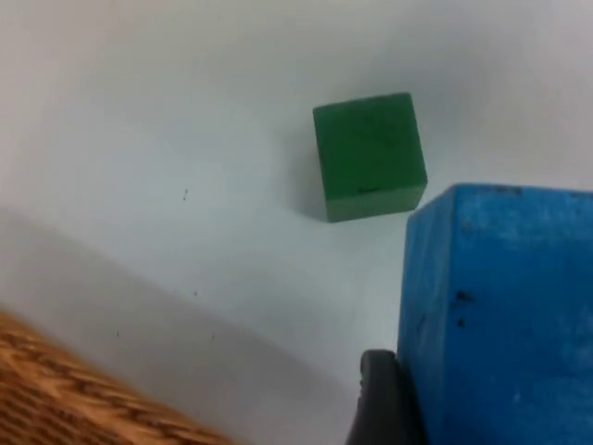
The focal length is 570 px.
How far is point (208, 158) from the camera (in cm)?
33.1
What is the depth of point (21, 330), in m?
0.257
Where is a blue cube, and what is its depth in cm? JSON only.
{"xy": [500, 306], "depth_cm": 8.1}
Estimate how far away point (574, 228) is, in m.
0.081
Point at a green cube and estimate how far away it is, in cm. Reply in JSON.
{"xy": [371, 156], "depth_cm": 27.0}
